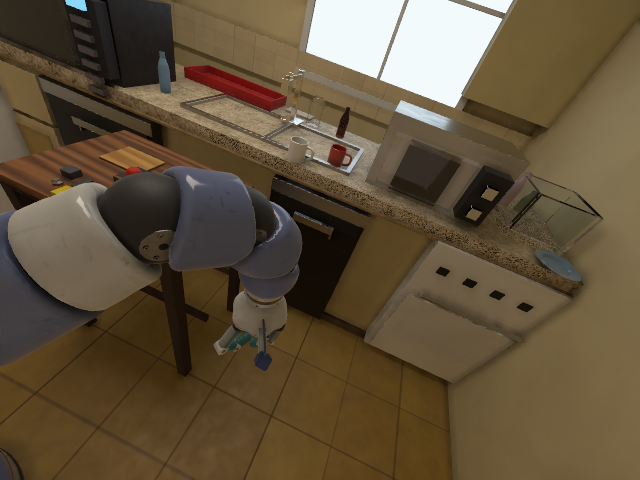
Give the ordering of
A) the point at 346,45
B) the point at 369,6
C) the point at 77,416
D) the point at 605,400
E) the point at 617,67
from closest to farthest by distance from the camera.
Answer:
the point at 605,400 → the point at 77,416 → the point at 617,67 → the point at 369,6 → the point at 346,45

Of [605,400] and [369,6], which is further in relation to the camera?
[369,6]

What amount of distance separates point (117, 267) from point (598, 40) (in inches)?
90.46

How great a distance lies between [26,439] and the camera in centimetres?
96.3

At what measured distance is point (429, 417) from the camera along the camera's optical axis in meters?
1.401

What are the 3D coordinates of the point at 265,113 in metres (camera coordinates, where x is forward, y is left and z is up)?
(1.466, 0.302, 0.700)

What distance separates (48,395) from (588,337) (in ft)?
6.698

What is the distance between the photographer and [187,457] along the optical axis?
3.415 feet

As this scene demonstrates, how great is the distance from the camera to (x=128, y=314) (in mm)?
1380

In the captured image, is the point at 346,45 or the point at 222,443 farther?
the point at 346,45

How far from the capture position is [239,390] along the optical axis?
125.9 centimetres

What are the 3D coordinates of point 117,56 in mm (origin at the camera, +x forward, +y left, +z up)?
(1136, 868, 787)

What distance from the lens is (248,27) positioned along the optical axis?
203.4 centimetres

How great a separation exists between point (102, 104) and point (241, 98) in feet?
2.146

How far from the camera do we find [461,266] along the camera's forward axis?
1095 millimetres

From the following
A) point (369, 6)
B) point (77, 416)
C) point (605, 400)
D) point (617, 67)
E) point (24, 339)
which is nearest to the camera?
point (24, 339)

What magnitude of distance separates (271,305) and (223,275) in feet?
4.750

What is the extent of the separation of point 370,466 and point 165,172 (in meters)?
1.466

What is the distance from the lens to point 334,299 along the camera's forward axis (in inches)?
61.62

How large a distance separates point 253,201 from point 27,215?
0.156 m

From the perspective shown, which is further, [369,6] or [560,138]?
[369,6]

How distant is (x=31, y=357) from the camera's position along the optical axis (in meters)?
1.142

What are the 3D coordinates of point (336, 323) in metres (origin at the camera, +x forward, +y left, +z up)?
(1.655, -0.103, -0.521)
